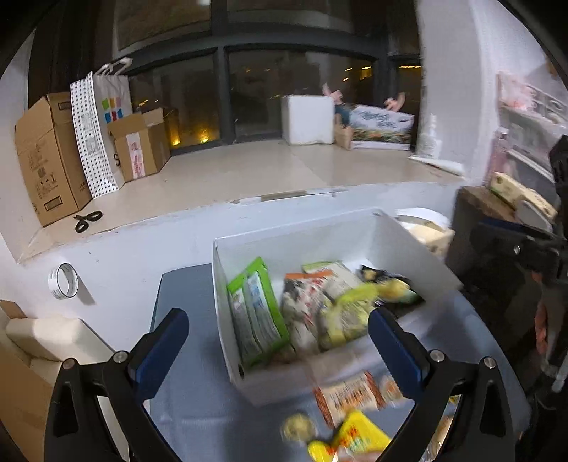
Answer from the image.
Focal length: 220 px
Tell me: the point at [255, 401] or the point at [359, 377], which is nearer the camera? The point at [255, 401]
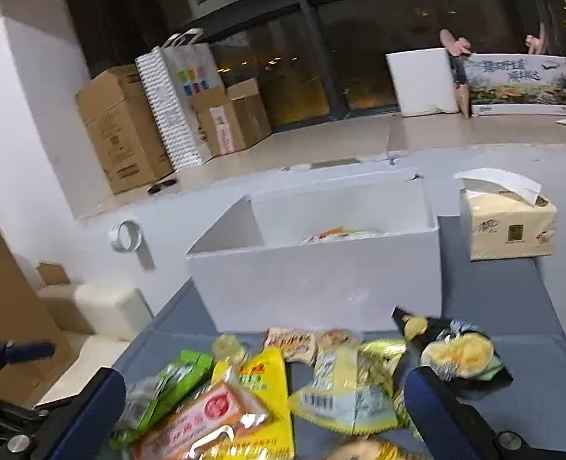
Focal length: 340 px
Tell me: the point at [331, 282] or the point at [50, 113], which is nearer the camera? The point at [331, 282]
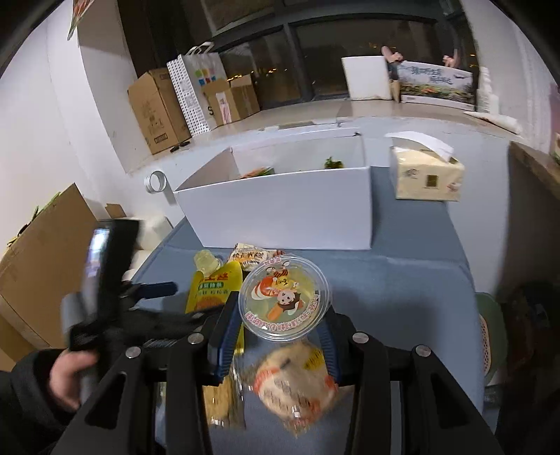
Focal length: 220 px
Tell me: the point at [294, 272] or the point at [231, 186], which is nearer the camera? The point at [294, 272]
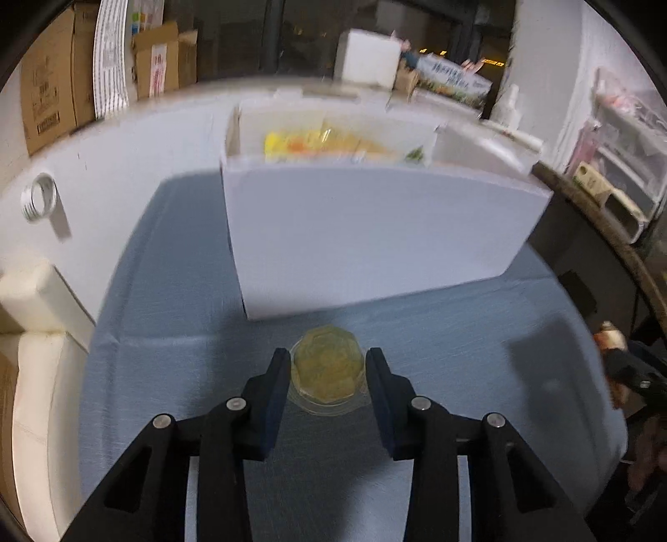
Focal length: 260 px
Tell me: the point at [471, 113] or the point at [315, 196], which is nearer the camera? The point at [315, 196]
